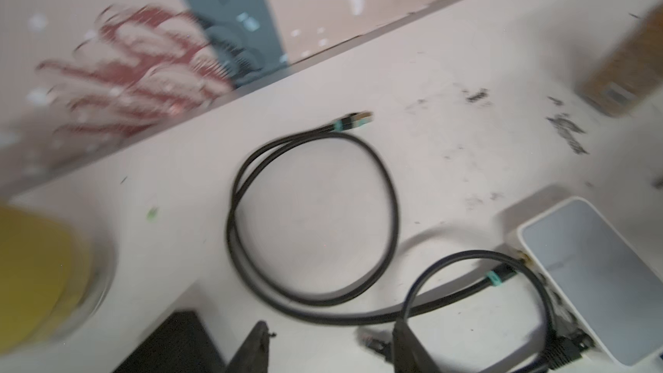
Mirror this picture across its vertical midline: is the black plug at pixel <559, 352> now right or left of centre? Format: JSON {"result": "left"}
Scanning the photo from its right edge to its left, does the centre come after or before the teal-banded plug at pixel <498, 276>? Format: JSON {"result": "after"}
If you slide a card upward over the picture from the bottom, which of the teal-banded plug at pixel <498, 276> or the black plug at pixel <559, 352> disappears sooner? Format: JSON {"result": "the black plug"}
